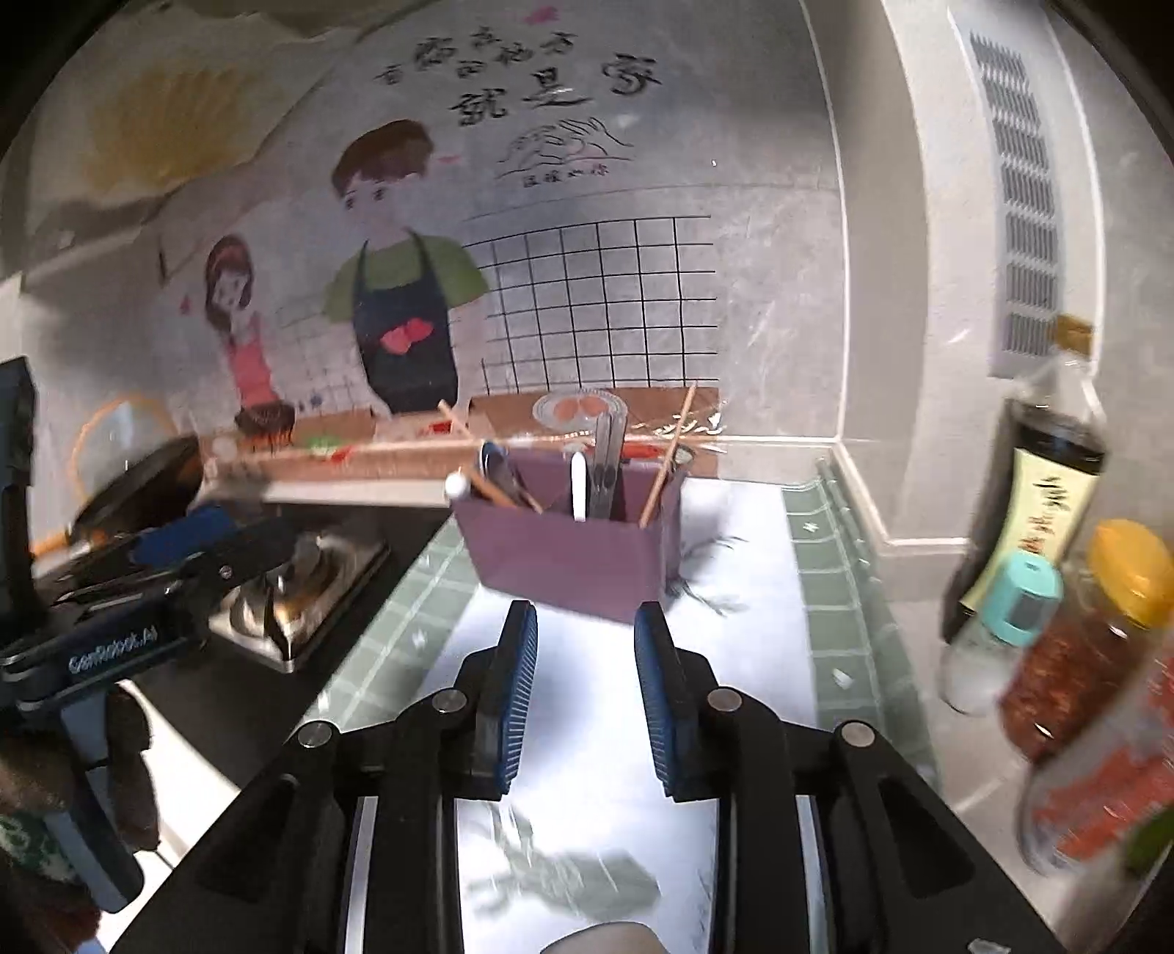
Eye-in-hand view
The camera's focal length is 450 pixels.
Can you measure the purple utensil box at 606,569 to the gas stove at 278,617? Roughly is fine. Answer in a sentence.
Measured point to point, the purple utensil box at 606,569 and the gas stove at 278,617 are 35 centimetres apart.
